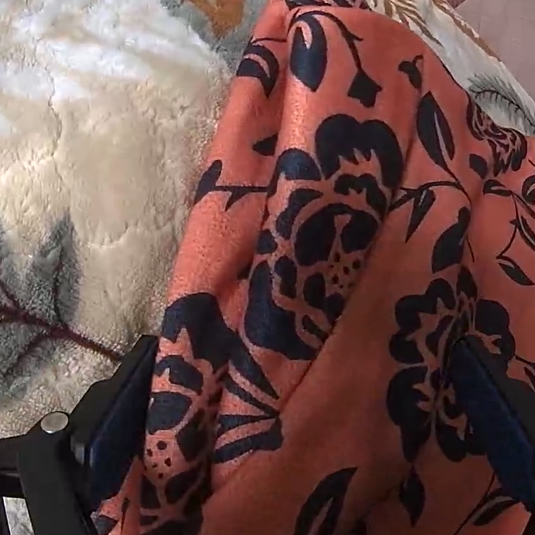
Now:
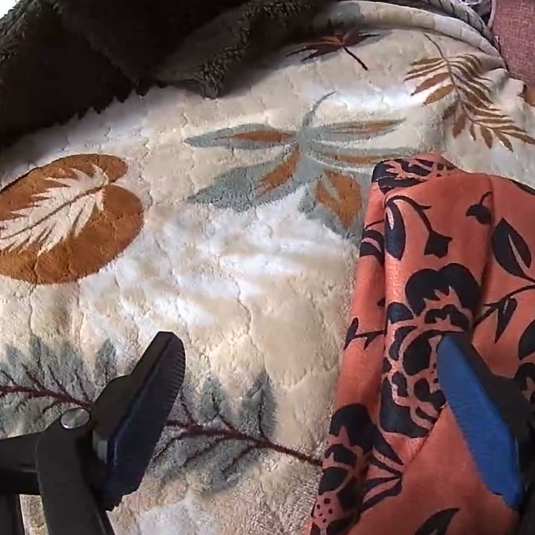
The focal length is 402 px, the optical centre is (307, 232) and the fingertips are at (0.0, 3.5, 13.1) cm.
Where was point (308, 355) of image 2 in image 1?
[135, 201]
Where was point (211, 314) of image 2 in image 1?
[7, 121]
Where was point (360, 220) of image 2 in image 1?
[239, 35]
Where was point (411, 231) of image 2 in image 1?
[334, 58]
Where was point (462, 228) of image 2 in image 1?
[393, 82]
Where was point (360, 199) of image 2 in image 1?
[241, 13]
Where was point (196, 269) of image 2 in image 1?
[3, 53]
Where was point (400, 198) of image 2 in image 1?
[325, 14]
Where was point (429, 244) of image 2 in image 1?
[355, 85]
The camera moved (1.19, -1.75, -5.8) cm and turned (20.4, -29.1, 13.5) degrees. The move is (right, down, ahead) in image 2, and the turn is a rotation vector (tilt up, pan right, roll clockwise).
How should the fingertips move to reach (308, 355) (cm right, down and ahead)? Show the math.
Match in image 1: (135, 201)
Lens distortion: too large to triangulate
Depth by eye ≈ 17.5 cm
Right of the camera ≈ 0.1 cm
Down from the camera ≈ 5.5 cm
Offset = (right, down, depth) − fingertips = (0.1, 5.5, 17.5) − (0.0, 3.5, 13.1) = (0.1, 2.0, 4.4) cm
Would closing now pinch that exact spot? no
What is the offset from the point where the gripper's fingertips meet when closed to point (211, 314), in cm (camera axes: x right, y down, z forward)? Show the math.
Match in image 1: (7, 121)
Lens distortion: too large to triangulate
Depth by eye ≈ 19.2 cm
Right of the camera ≈ -4.8 cm
Down from the camera ≈ 4.1 cm
Offset = (right, down, depth) − fingertips = (-4.8, 4.1, 19.2) − (0.0, 3.5, 13.1) = (-4.8, 0.6, 6.1) cm
Would closing now pinch that exact spot? no
